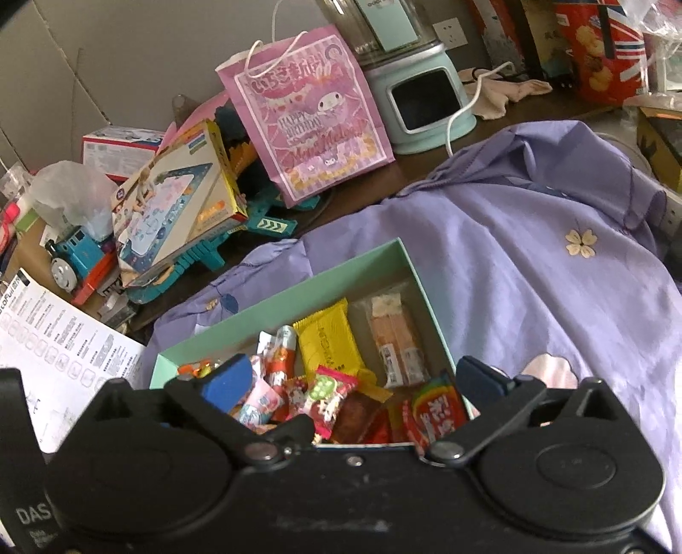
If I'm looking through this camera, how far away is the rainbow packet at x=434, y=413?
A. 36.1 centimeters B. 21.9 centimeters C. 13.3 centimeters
B
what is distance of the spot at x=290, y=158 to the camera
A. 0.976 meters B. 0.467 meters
B
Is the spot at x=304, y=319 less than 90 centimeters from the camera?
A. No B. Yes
B
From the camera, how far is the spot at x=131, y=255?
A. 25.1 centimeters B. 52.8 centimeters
B
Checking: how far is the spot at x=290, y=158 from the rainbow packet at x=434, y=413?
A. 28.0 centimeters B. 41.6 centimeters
B
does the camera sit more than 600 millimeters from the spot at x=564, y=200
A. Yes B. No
B
